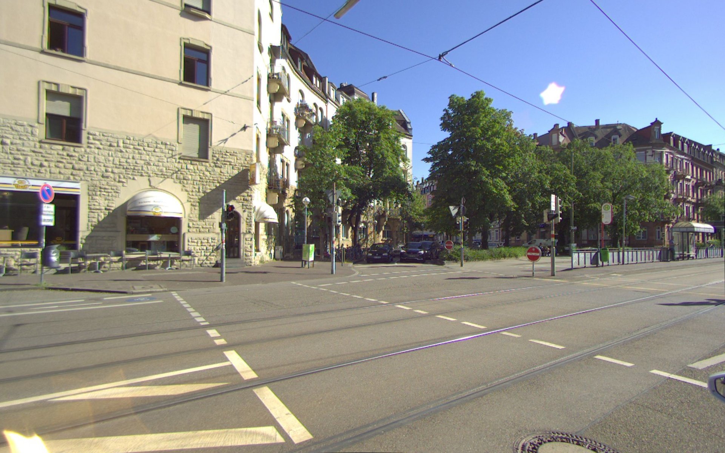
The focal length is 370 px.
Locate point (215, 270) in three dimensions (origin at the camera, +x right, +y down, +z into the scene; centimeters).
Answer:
(-626, 164, 1555)

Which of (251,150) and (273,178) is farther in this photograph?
(273,178)

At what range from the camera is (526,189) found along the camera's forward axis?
32.6 meters

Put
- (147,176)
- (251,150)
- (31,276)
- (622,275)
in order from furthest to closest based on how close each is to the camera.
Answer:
(251,150) > (147,176) > (622,275) > (31,276)

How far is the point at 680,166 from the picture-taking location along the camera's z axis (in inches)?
2370

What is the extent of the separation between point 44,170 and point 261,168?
1045 centimetres

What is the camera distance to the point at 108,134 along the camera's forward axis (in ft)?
52.7

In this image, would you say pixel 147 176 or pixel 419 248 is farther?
pixel 419 248

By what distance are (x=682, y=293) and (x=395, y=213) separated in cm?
3495

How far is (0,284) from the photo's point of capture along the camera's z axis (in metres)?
11.1

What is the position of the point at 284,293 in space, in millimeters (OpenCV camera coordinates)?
(-2194, 1696, 10169)

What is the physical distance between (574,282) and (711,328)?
21.5 feet

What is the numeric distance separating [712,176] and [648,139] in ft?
103

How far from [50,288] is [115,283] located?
168cm

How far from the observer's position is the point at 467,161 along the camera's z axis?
2826 cm

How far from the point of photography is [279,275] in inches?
593

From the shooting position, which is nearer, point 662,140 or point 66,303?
point 66,303

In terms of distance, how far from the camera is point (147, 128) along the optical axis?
667 inches

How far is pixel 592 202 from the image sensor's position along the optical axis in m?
36.9

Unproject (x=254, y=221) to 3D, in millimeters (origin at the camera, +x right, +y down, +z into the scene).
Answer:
(-6545, -432, 21976)

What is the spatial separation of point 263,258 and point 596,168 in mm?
34069

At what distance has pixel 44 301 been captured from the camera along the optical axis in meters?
9.37

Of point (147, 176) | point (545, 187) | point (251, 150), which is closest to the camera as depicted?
point (147, 176)
